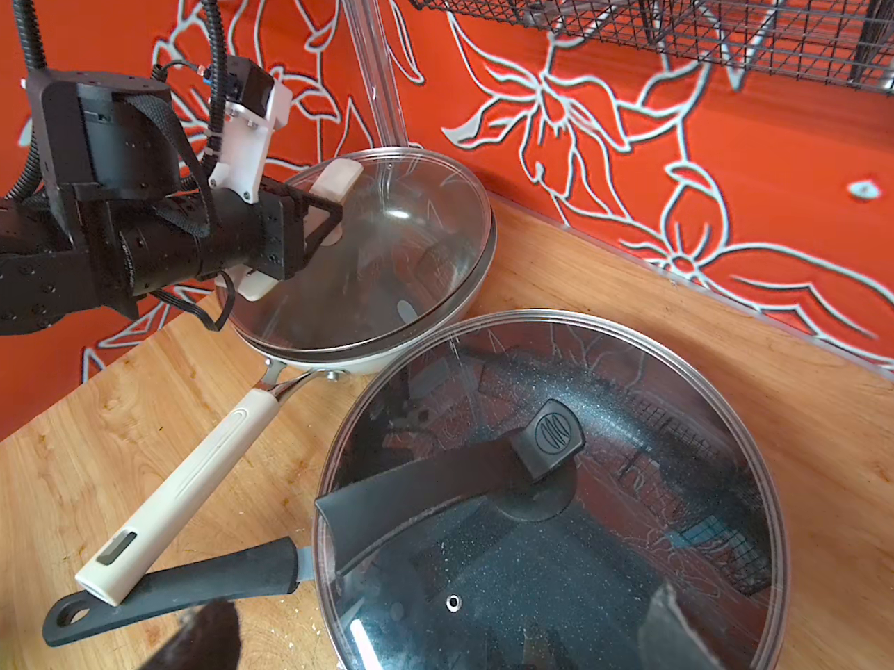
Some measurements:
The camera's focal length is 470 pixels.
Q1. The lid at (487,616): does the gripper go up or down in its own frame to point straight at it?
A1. down

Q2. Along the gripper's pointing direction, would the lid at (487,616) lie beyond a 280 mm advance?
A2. No.

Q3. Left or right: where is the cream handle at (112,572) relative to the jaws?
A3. left

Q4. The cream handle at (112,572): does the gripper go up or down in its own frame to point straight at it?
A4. down

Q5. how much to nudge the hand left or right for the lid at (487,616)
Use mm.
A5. right 25

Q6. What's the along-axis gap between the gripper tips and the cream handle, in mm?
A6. 150

